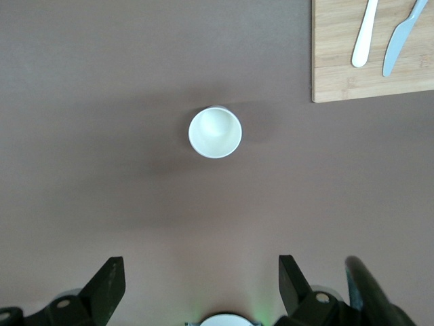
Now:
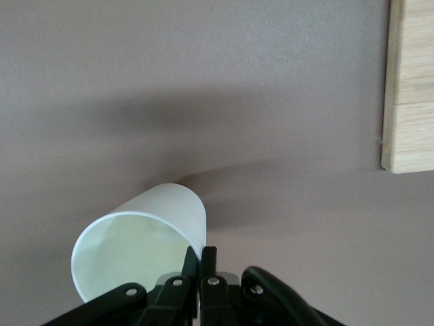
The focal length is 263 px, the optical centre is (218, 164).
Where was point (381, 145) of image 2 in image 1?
[311, 89]
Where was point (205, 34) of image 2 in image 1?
[224, 33]
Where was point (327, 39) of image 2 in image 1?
[282, 36]
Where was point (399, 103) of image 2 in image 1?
[315, 67]
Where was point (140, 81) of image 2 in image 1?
[192, 56]
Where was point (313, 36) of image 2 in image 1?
[276, 34]
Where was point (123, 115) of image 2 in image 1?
[182, 73]
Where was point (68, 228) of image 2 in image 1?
[149, 136]
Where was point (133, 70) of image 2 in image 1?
[189, 50]
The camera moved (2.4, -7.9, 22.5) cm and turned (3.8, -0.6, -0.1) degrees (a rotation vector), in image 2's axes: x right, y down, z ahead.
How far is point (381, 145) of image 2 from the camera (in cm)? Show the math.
Match in image 1: (311, 89)
Lens distortion: small
With the camera's turn undone = (311, 89) rotated by (-3.8, 0.6, 0.1) degrees = (313, 107)
Shift in x = 313 − 381 = -68 px
Pixels from centre = 313 − 218 = 95 px
Depth = (focal length × move right − pixels from centre × move ahead) ÷ shift = (263 × 2.4 − 95 × 22.5) ÷ (-68) = (631.2 − 2137.5) ÷ (-68) = -1506.3 ÷ (-68) = 22.2 cm
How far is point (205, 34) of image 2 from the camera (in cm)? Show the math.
Match in image 1: (224, 33)
Lens distortion: small
With the camera's turn undone = (224, 33) rotated by (-3.8, 0.6, 0.1) degrees = (227, 54)
Shift in x = 227 − 205 = 22 px
Pixels from centre = 227 − 218 = 9 px
Depth = (focal length × move right − pixels from centre × move ahead) ÷ shift = (263 × 2.4 − 9 × 22.5) ÷ 22 = (631.2 − 202.5) ÷ 22 = 428.7 ÷ 22 = 19.5 cm
